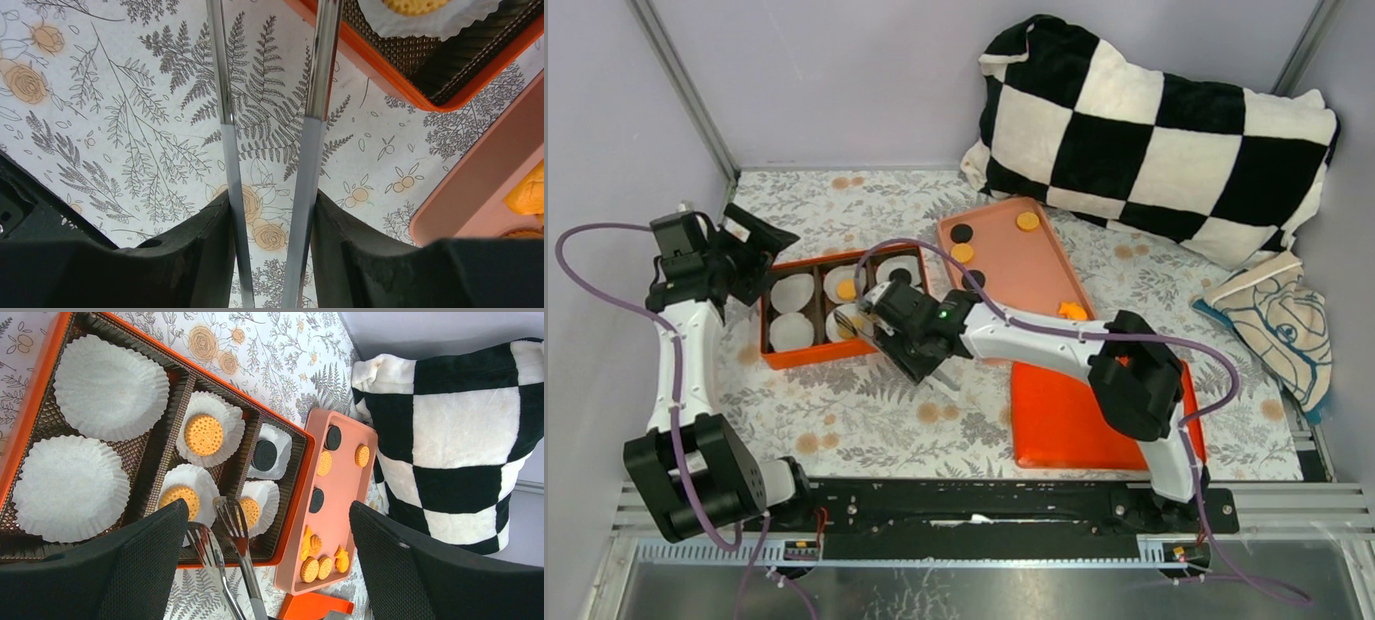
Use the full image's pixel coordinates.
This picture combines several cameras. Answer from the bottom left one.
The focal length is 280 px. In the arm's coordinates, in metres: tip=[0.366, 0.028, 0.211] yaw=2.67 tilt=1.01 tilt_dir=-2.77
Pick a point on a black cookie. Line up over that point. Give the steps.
Black cookie: at (263, 454)
Where the gripper would land: (131, 462)
Gap right in the image ≈ 0.178 m
Gap up in the image ≈ -0.008 m (measured parallel to the ground, though from here the point appears above the landing spot)
Image right, in the arm's axes = (cos(yaw), sin(yaw)) = (cos(2.67), sin(2.67)) = (-0.891, 0.454)
Image up, in the arm's axes = (-sin(yaw), cos(yaw)) = (-0.454, -0.891)
Move = gap right × image right + gap up × image up = 0.178 × (-0.891, 0.454) + (-0.008) × (-0.454, -0.891) = (-0.155, 0.088) m
New position = tip + move = (0.366, 0.028) + (-0.155, 0.088) = (0.211, 0.116) m
Distance to move = √((-0.155)² + 0.088²) = 0.178 m
Lined up before moving (within 0.02 m)? 0.178 ≥ 0.02, so no
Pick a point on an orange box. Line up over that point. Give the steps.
Orange box: at (295, 498)
Where the gripper would land: (131, 462)
Gap right in the image ≈ 0.212 m
Gap up in the image ≈ -0.074 m
Image right, in the arm's axes = (cos(yaw), sin(yaw)) = (cos(2.67), sin(2.67)) = (-0.891, 0.454)
Image up, in the arm's axes = (-sin(yaw), cos(yaw)) = (-0.454, -0.891)
Move = gap right × image right + gap up × image up = 0.212 × (-0.891, 0.454) + (-0.074) × (-0.454, -0.891) = (-0.155, 0.162) m
New position = tip + move = (0.366, 0.028) + (-0.155, 0.162) = (0.211, 0.190) m
Distance to move = √((-0.155)² + 0.162²) = 0.224 m
Lined up before moving (within 0.02 m)? 0.224 ≥ 0.02, so no
